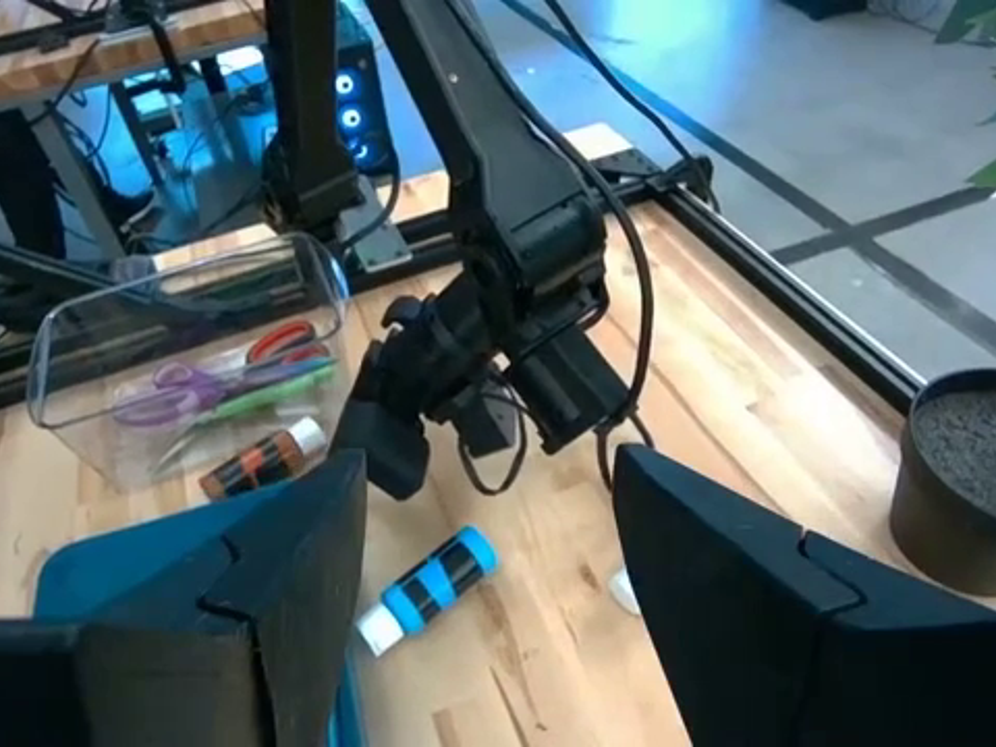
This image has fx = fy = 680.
the paint bottle @ (459, 563)_width (inches) = 1.3
depth of the white cap @ (382, 631) (inches) = 16.5
the paint bottle @ (459, 563) overall length (inches) = 3.9
the paint bottle @ (459, 563) to the white cap @ (382, 631) dist (inches) = 2.5
